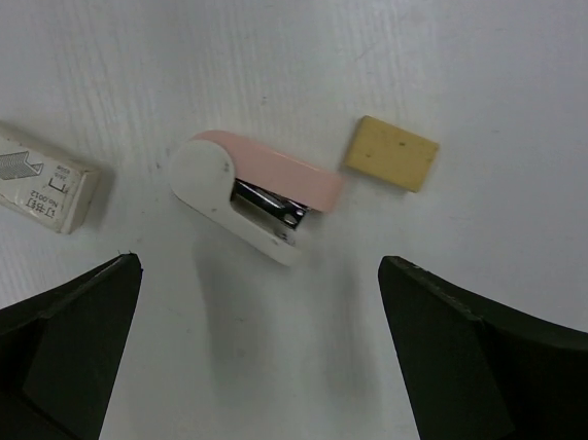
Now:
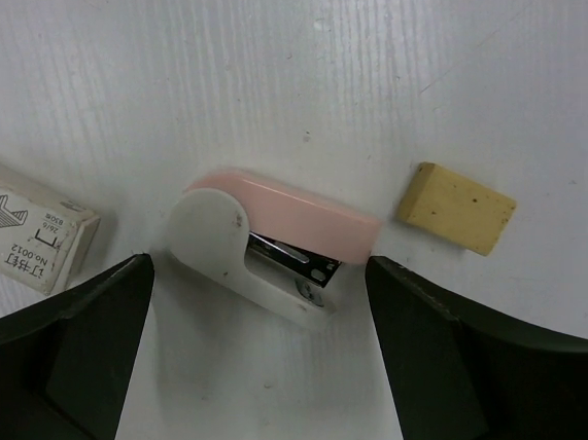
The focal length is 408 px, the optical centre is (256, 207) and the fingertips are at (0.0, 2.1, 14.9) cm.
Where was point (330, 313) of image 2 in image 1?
[299, 249]
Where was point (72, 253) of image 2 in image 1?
[77, 197]
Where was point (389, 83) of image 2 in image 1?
[330, 54]
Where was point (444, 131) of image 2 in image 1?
[377, 90]
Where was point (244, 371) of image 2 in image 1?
[228, 296]
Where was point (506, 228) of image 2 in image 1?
[431, 167]
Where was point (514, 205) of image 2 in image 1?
[437, 146]
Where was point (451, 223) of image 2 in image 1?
[383, 164]
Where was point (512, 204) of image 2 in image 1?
[435, 146]
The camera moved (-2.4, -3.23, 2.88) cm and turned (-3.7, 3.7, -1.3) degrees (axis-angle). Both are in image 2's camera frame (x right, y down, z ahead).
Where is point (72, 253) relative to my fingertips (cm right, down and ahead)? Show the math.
Same point in image 1: (77, 197)
Lens distortion: small
With the camera's turn undone = (77, 197) rotated by (3.7, -3.7, 1.3) degrees = (44, 165)
Parallax in y = 165 - 253 = -88 px
Pixels from centre = 165 - 207 = -42 px
Depth = (focal length × move down - pixels from centre × move ahead) / parallax = (408 × (-3.23) - (-42) × 2.88) / (-88) = (-1317.84 - (-120.96)) / (-88) = -1196.88 / (-88) = 13.6 cm
Right of the camera = (x - centre x) × depth / focal length = (72 - 256) × 13.6 / 408 = -6.1 cm
Down from the camera = (y - centre y) × depth / focal length = (253 - 207) × 13.6 / 408 = 1.5 cm
From the fingertips = (right, down, depth) - fingertips = (-6.1, 1.5, 13.6) - (0.0, 2.1, 14.9) = (-6.1, -0.6, -1.3) cm
Would closing now pinch that exact spot? no
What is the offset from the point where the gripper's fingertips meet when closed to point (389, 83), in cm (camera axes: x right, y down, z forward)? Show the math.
Same point in image 1: (330, 54)
Lens distortion: small
With the camera's turn undone = (330, 54) rotated by (3.7, -3.7, 1.3) degrees = (308, 26)
Parallax in x = 308 - 389 = -81 px
Pixels from centre = 308 - 256 = 52 px
Depth = (focal length × move right - pixels from centre × move ahead) / parallax = (408 × (-2.4) - 52 × 2.88) / (-81) = (-979.2 - 149.76) / (-81) = -1128.96 / (-81) = 13.9 cm
Right of the camera = (x - centre x) × depth / focal length = (389 - 256) × 13.9 / 408 = 4.5 cm
Down from the camera = (y - centre y) × depth / focal length = (83 - 207) × 13.9 / 408 = -4.2 cm
From the fingertips = (right, down, depth) - fingertips = (4.5, -4.2, 13.9) - (0.0, 2.1, 14.9) = (4.5, -6.3, -1.0) cm
Would closing now pinch that exact spot? no
